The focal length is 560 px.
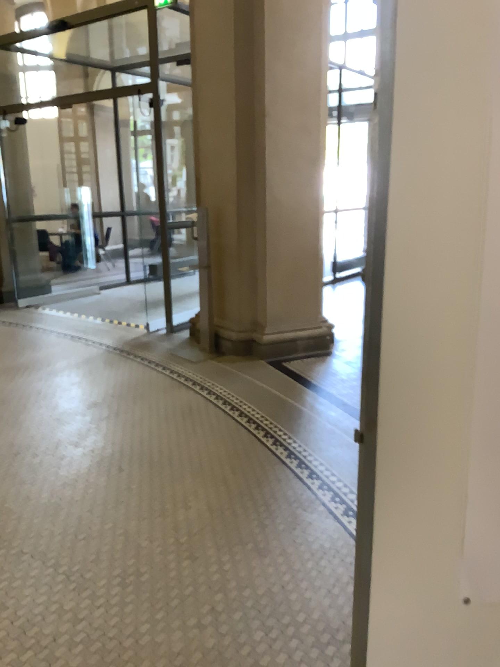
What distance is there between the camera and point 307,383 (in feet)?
14.6

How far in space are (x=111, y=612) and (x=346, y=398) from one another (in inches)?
95.0

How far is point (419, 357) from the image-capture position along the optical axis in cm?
105

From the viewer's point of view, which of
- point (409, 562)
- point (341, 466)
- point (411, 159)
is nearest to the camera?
point (411, 159)

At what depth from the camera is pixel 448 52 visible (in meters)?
0.92

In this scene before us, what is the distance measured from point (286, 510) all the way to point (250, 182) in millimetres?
3031

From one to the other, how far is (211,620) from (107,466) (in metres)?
1.33

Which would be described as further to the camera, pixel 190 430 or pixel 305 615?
pixel 190 430

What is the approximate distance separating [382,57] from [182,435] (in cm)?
293

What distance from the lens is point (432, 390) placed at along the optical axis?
3.51ft

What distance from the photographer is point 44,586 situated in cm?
221

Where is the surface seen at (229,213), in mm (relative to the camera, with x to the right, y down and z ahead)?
(-194, -1045, 4977)

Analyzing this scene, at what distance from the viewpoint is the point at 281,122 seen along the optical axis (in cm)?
487

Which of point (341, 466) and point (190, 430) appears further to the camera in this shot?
point (190, 430)

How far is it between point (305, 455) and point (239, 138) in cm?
283

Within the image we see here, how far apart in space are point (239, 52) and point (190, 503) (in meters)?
3.66

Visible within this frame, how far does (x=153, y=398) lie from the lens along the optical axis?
13.7 feet

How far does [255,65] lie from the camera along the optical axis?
15.0ft

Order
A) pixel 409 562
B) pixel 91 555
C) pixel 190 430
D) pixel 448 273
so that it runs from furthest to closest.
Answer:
pixel 190 430
pixel 91 555
pixel 409 562
pixel 448 273

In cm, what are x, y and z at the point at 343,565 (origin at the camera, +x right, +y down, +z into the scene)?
(38, 96, 229)

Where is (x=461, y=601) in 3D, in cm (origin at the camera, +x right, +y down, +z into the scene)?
(45, 58, 121)

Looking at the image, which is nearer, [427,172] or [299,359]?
[427,172]

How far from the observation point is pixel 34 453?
3.29m
